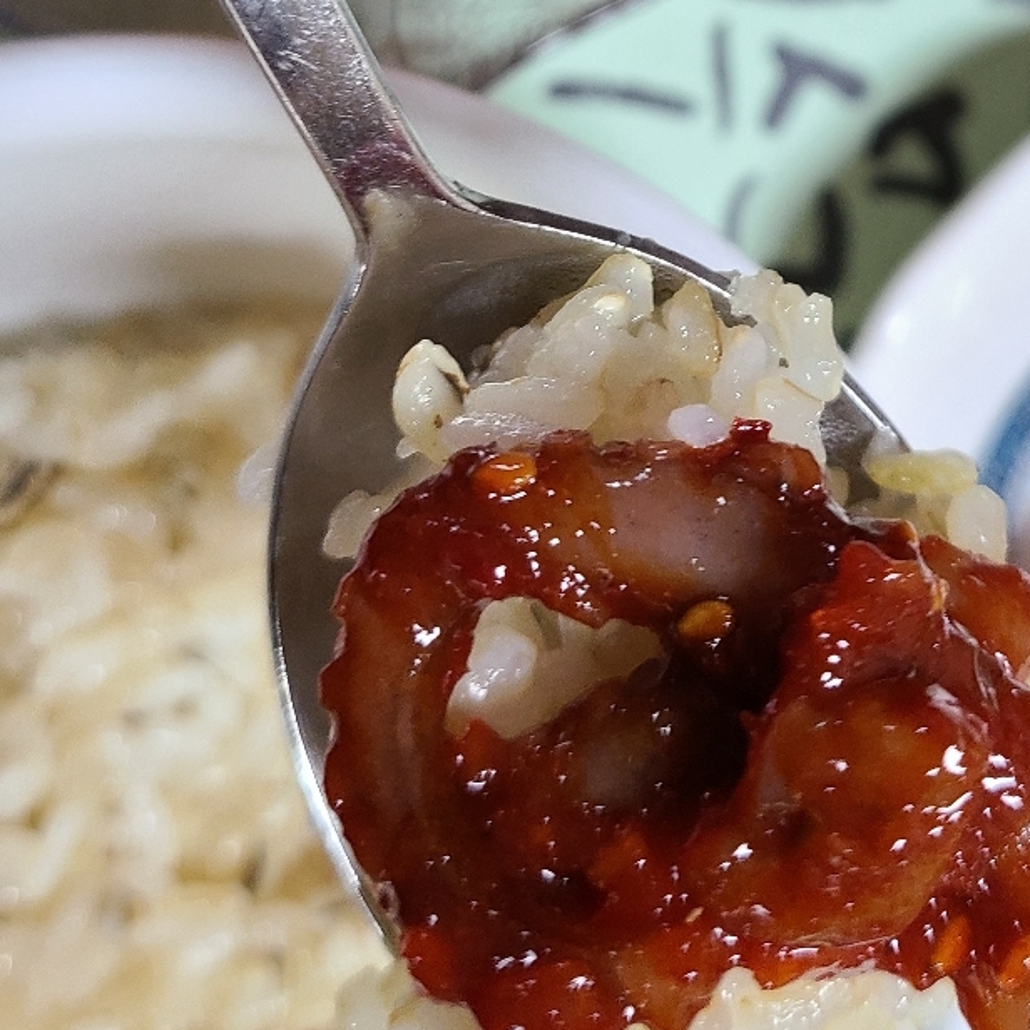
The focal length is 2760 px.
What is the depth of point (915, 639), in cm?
16.0
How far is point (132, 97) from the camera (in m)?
0.179
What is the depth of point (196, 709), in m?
0.203
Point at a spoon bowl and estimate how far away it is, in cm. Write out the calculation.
Pixel: (353, 422)
Endpoints: (278, 683), (565, 224)
Size in pixels = sqrt((565 - 278)^2 + (683 - 224)^2) = 541 px
Physical size ≈ 3.6 cm
Depth = focal length * physical size / size in pixels = 2760 * 3.6 / 541 = 18.4 cm
